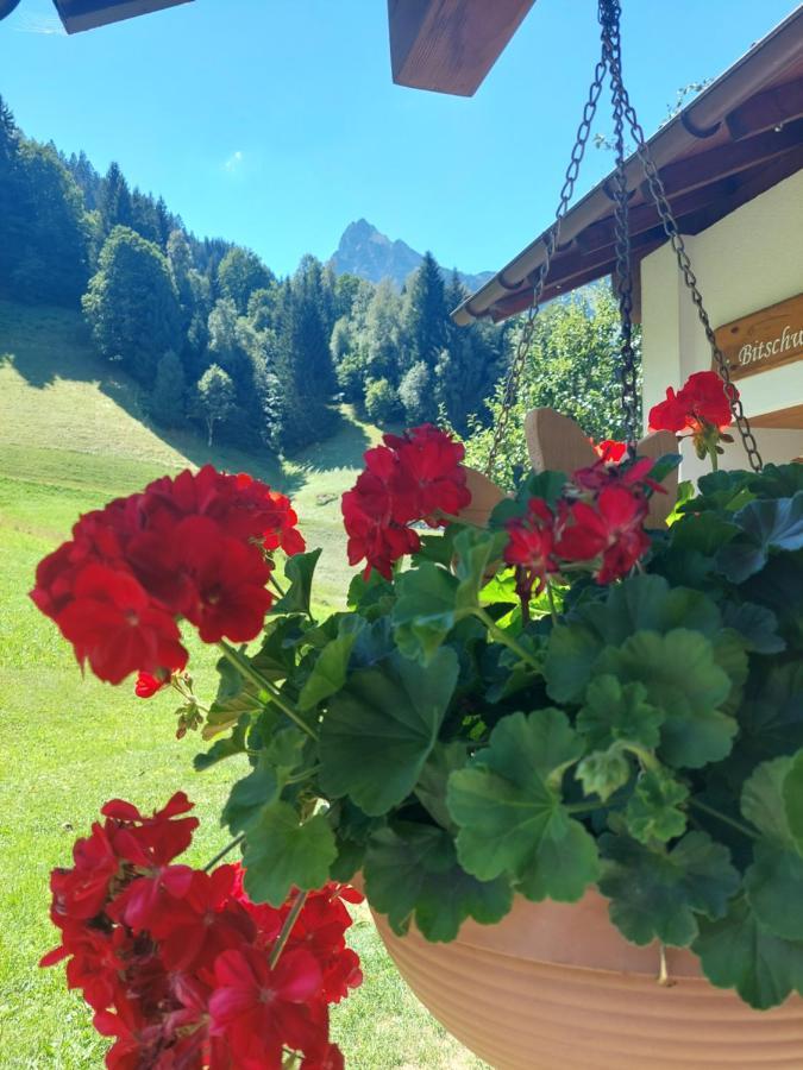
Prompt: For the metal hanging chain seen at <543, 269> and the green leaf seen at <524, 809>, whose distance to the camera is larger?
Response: metal hanging chain

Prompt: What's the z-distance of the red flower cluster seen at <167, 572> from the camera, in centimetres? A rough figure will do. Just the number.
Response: 44

